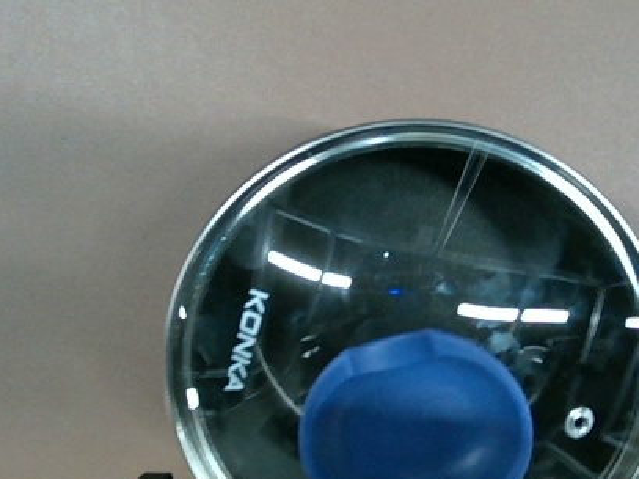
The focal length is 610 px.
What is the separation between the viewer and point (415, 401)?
153 mm

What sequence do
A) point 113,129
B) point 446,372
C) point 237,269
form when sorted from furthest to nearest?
point 113,129, point 237,269, point 446,372

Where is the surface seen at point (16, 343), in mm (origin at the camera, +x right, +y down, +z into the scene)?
(-147, 51, 312)

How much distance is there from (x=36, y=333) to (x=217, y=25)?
17.0 cm

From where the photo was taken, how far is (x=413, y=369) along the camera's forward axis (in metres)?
0.151

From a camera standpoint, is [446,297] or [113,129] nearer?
[446,297]

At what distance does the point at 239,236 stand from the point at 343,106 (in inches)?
3.74

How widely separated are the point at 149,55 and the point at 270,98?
5.7cm

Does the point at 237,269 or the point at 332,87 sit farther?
the point at 332,87

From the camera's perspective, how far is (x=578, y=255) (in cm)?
22.0

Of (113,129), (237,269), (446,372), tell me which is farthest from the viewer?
(113,129)

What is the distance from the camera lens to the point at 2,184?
0.996ft

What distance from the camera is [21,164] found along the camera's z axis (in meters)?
0.301

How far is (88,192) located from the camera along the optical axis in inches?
11.75

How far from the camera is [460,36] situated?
10.53 inches

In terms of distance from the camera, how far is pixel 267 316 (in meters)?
0.226

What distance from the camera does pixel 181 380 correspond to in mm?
214

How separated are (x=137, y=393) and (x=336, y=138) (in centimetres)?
17.8

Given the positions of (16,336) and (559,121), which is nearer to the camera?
(559,121)

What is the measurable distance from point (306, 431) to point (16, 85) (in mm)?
227

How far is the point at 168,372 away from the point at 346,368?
0.278 feet

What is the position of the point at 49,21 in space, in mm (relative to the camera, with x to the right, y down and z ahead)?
(-118, -96, 291)

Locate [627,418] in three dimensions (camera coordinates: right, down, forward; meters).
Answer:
(0.110, 0.064, 0.202)
